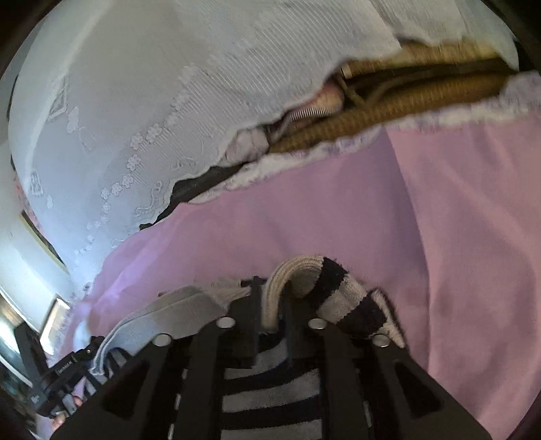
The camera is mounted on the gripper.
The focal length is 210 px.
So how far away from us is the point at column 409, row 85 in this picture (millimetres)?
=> about 238 mm
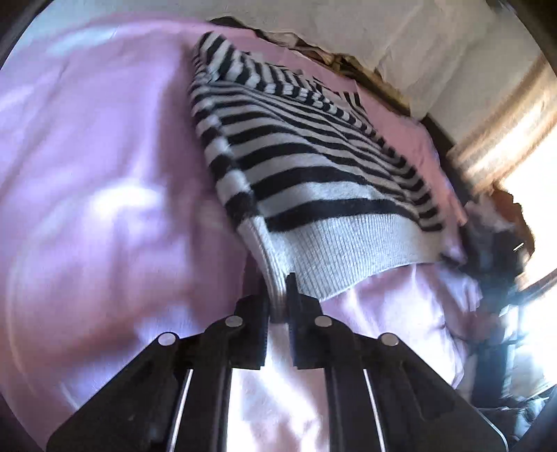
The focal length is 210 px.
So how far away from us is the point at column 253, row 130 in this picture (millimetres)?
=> about 172 mm
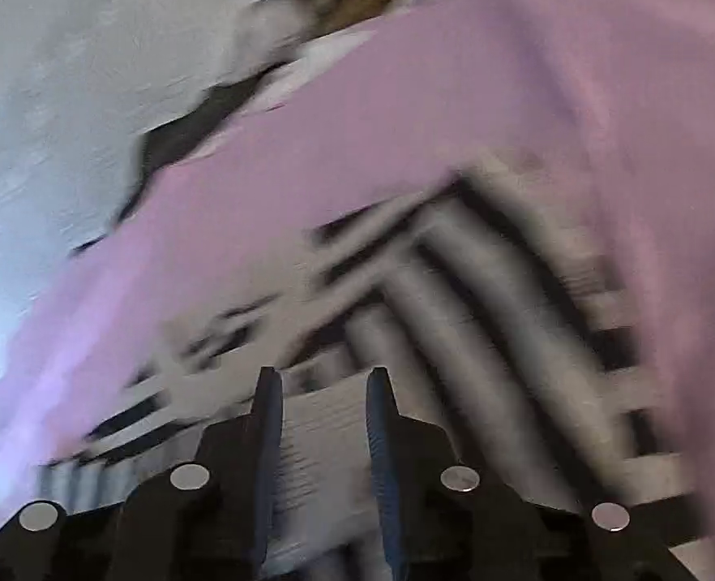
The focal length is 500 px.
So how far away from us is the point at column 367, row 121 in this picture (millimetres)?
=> about 266 mm
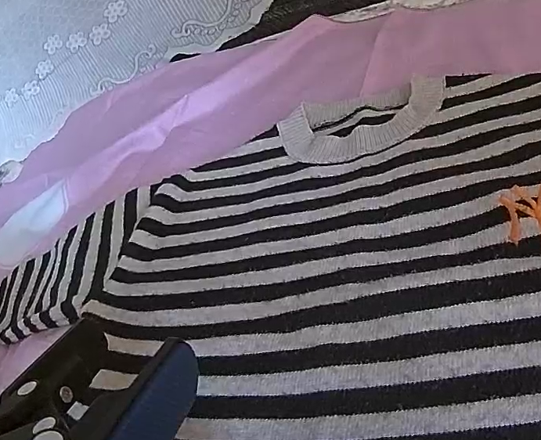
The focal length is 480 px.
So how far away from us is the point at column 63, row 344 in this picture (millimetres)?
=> about 152 mm
